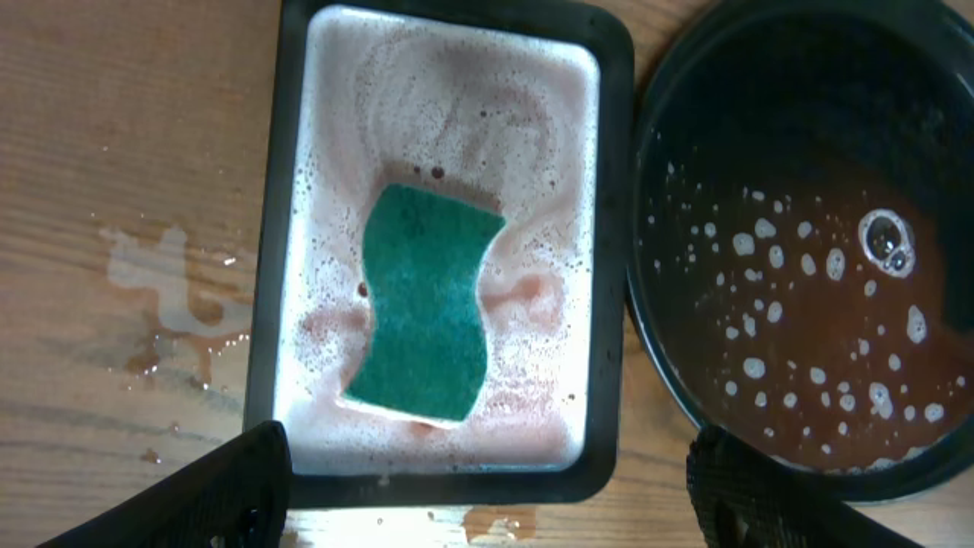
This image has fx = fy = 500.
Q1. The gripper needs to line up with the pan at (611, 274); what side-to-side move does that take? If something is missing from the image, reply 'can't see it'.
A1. The side-to-side move that centers the gripper on the pan at (611, 274) is 2.8 inches right.

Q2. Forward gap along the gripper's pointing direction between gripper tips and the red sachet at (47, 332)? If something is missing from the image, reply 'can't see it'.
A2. can't see it

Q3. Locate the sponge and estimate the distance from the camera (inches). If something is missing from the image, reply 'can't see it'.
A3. (426, 305), 10.4 inches

